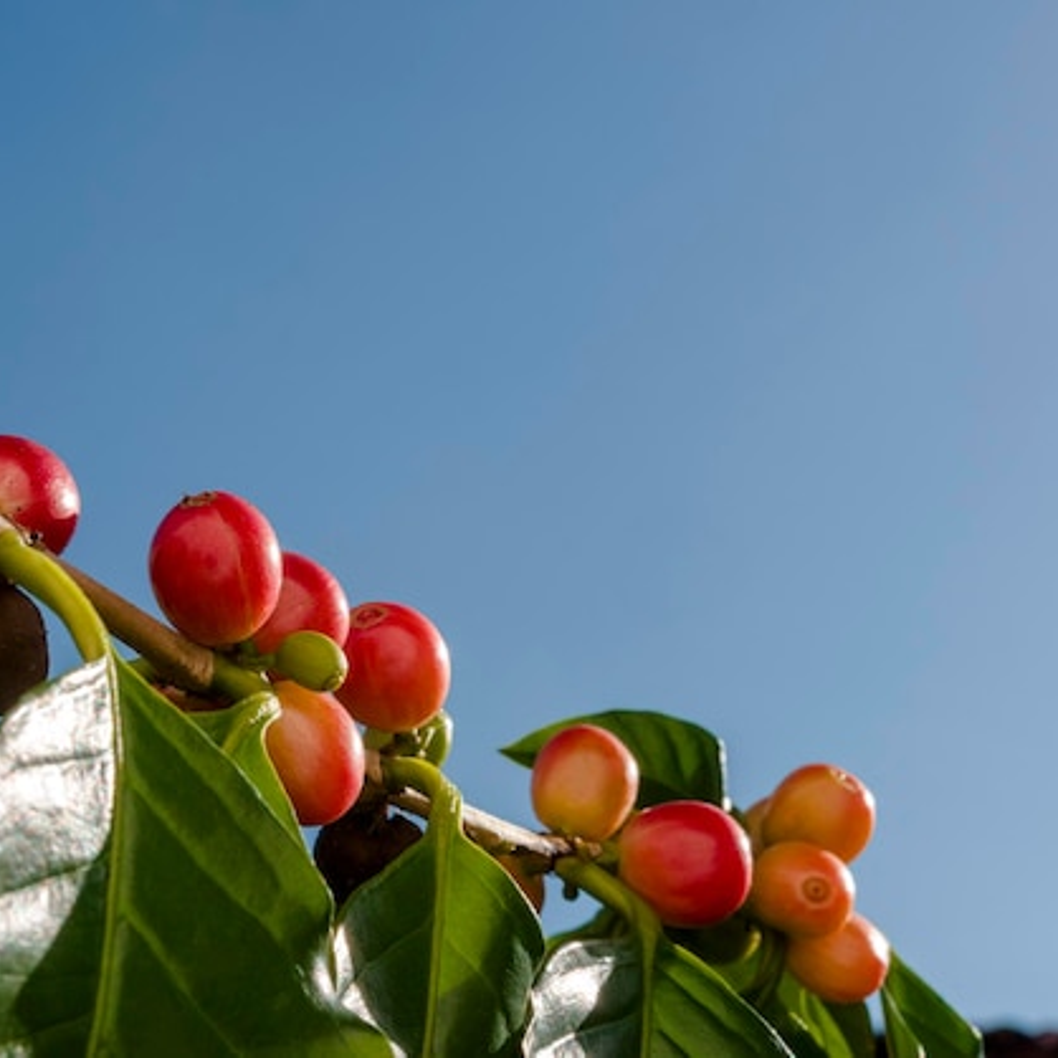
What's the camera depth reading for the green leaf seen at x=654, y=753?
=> about 12.9 inches
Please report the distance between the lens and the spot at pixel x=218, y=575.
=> about 9.0 inches
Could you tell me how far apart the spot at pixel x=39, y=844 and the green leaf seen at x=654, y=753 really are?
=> about 5.7 inches
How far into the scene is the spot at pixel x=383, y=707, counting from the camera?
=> about 10.0 inches
